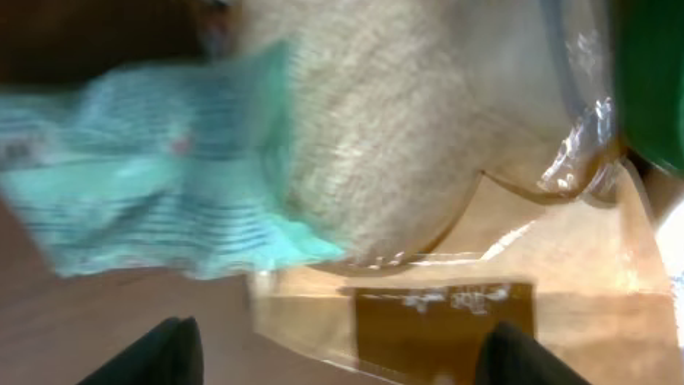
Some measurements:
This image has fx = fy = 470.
What's the camera's distance to the point at (108,212)? Round it.
6 inches
Kindly provide the distance between the point at (292,242) and the point at (295,43). Round it.
2 inches
Let me know how far beyond the point at (295,43) the point at (134,323) sits along the viewing direction. Round it.
4 inches
Which is closer: the point at (508,115), the point at (387,346)?
the point at (508,115)
